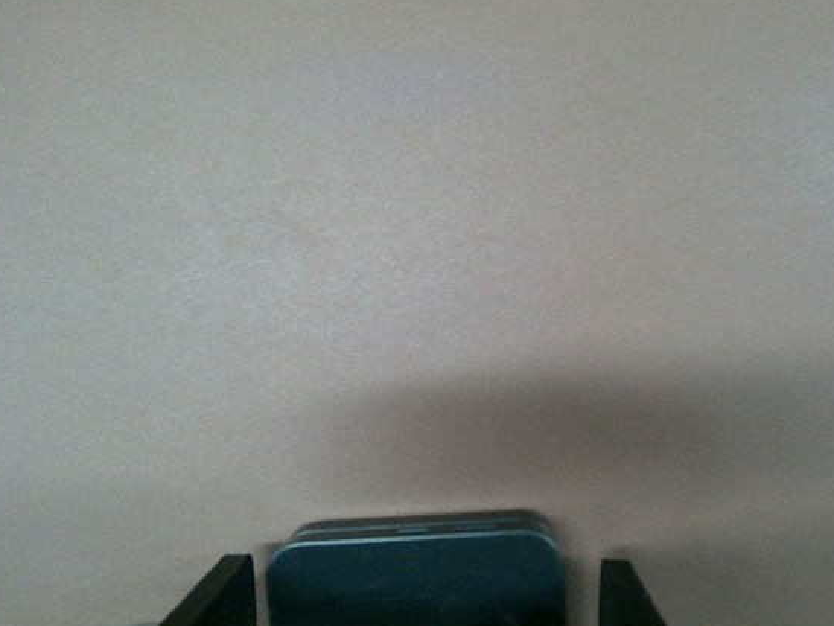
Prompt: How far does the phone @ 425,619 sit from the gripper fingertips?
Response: 0.020 m

